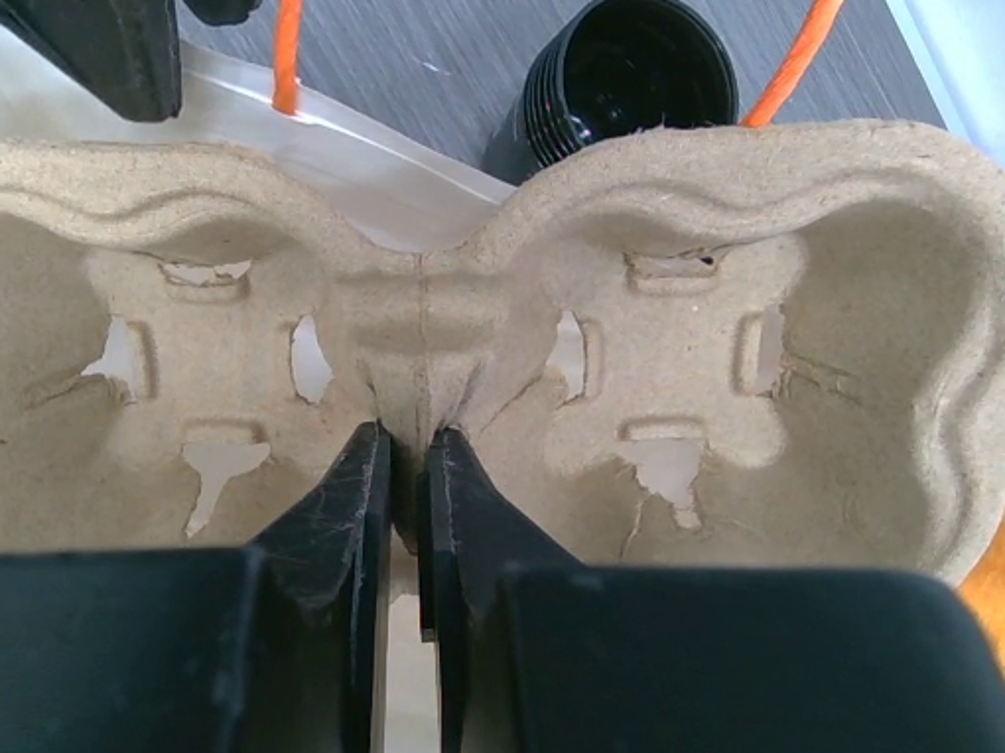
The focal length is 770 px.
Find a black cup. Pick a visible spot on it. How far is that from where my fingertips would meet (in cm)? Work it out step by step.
Where the fingertips would meet: at (414, 443), depth ≈ 14.9 cm
Black cup: at (637, 64), depth ≈ 37.3 cm
Ahead = object depth - fingertip depth = 37.3 - 14.9 = 22.4 cm
Right of the fingertips ≈ 10.4 cm
Down from the fingertips ≈ -15.7 cm
Distance = sqrt(ahead^2 + right^2 + down^2) = sqrt(22.4^2 + 10.4^2 + (-15.7)^2) = 29.3 cm
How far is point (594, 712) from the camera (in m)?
0.03
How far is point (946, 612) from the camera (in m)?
0.03
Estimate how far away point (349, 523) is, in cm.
9.3
